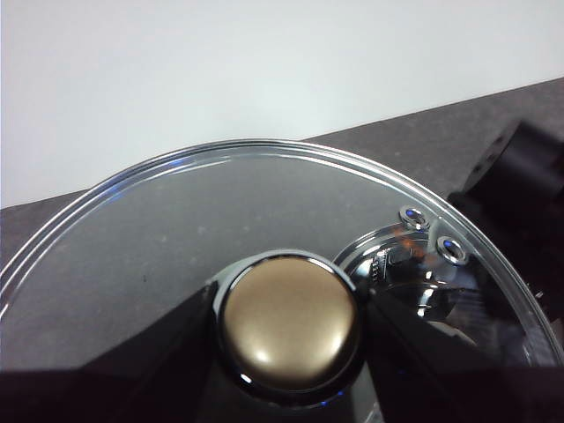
1. please estimate depth for the lid
Give it in millimetres.
115 mm
2. Give me the width of the knob, please. Give it in millimetres.
40 mm
3. What's the depth to the knob, in millimetres?
103 mm
4. If you measured straight from the lid at column 264, row 263 to the knob at column 287, row 326 with a ruler, what would you get, in millimetres?
20 mm
